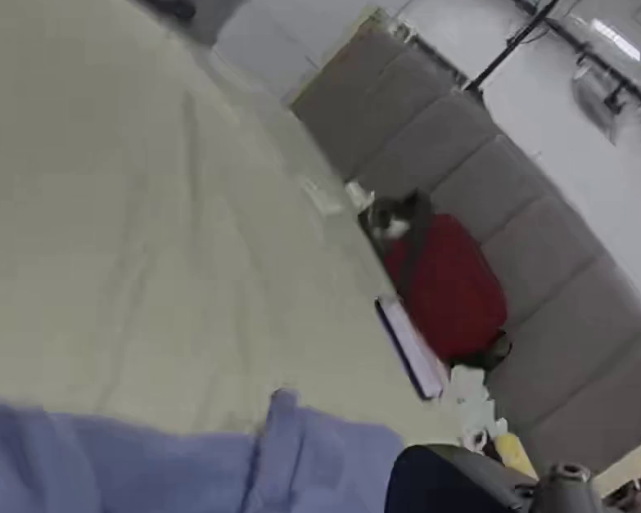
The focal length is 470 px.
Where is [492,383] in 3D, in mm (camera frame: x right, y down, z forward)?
(332, 230, 841)

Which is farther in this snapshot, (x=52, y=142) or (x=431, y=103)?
(x=431, y=103)

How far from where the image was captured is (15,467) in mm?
129

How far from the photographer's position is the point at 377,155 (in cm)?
106.9

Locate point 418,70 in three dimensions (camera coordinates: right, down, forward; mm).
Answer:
(253, -422, 1054)

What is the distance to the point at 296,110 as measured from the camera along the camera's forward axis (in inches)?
48.17

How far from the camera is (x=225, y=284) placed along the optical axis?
1.244ft

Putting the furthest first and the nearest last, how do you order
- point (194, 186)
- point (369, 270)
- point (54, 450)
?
point (369, 270) → point (194, 186) → point (54, 450)

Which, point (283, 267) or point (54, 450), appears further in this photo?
point (283, 267)

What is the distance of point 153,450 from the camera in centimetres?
18.7

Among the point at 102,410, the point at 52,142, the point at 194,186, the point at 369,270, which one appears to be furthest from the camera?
the point at 369,270

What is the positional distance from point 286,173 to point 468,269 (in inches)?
14.06

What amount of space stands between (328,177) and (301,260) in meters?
0.466

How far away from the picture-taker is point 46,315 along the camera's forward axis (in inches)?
8.07

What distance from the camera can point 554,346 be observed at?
800 millimetres

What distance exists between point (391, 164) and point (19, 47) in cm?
82.9

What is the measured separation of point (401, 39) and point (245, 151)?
2.206ft

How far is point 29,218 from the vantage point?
23.1 cm

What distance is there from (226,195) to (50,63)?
0.235m

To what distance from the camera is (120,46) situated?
0.555 m

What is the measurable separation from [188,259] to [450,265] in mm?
572

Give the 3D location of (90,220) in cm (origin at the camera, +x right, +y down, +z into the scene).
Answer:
(-15.1, -2.4, 28.1)

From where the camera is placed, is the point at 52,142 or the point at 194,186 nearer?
the point at 52,142
